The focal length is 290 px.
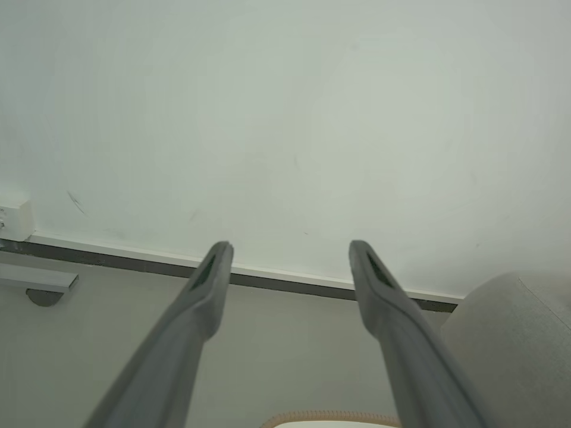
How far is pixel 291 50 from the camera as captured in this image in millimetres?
536

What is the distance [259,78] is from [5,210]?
1.972ft

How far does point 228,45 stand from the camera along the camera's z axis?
0.525m

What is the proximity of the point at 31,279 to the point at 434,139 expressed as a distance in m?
0.888

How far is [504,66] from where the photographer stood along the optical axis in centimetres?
57.2

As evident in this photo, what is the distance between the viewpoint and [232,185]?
2.138 feet

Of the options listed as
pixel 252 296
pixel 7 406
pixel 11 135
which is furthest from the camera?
pixel 252 296

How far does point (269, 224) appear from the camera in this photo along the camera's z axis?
0.708 meters

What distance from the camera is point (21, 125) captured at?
55.5cm

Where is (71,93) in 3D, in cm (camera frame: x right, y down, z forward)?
(-40.5, -22.8, 53.8)

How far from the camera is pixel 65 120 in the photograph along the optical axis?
558 millimetres

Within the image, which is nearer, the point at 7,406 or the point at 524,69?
the point at 7,406

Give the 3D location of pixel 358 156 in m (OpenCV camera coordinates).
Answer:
(0.160, -0.126, 0.641)

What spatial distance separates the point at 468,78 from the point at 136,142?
683 millimetres

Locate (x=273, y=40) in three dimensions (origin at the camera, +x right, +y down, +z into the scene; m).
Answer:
(-0.022, -0.312, 0.527)

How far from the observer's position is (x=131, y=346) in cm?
56.5

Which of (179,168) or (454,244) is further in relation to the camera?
(454,244)

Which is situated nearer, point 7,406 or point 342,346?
point 7,406

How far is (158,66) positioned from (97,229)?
1.326 ft

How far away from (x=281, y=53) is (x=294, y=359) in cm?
63.1

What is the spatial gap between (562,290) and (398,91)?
475mm

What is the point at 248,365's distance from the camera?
1.953 ft

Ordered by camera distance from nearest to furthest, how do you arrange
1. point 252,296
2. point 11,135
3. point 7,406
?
point 7,406
point 11,135
point 252,296
